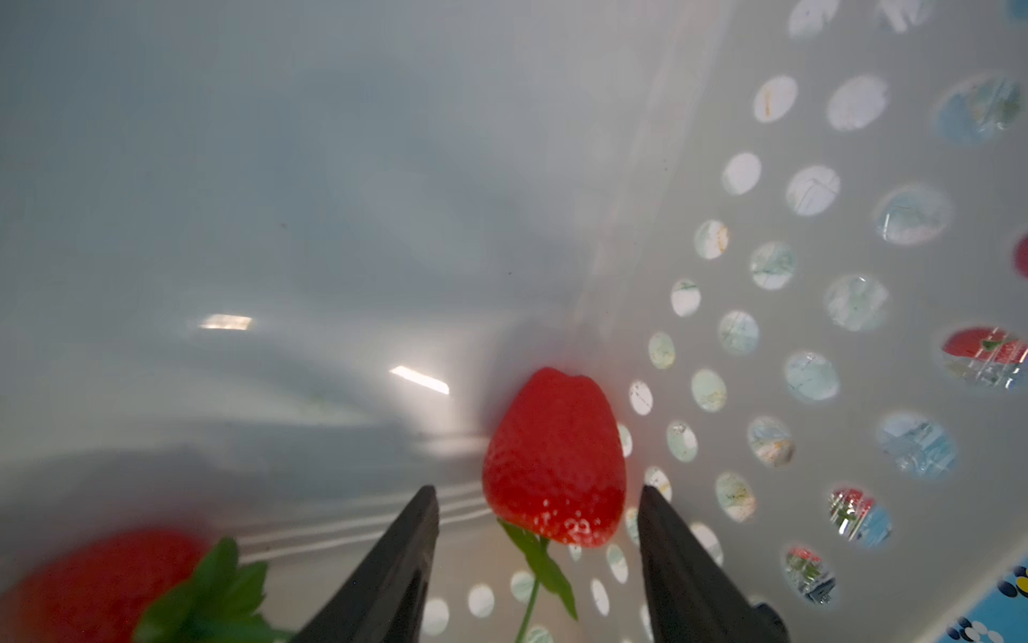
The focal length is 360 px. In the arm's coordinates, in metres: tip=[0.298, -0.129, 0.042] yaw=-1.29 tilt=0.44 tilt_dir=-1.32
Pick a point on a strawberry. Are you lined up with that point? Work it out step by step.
Strawberry: at (554, 456)
Where the gripper would land: (531, 506)
Gap right in the image ≈ 0.008 m
Gap up in the image ≈ 0.011 m
Image right, in the arm's axes = (cos(yaw), sin(yaw)) = (cos(-1.29), sin(-1.29)) = (0.277, -0.961)
Image up, in the arm's axes = (-sin(yaw), cos(yaw)) = (0.961, 0.277)
Move = gap right × image right + gap up × image up = 0.008 × (0.277, -0.961) + 0.011 × (0.961, 0.277) = (0.013, -0.005) m
New position = tip + move = (0.298, -0.129) + (0.013, -0.005) = (0.311, -0.134) m
Length of the move = √(0.013² + (-0.005)²) = 0.014 m
Lined up (within 0.02 m)? 0.014 < 0.02, so yes
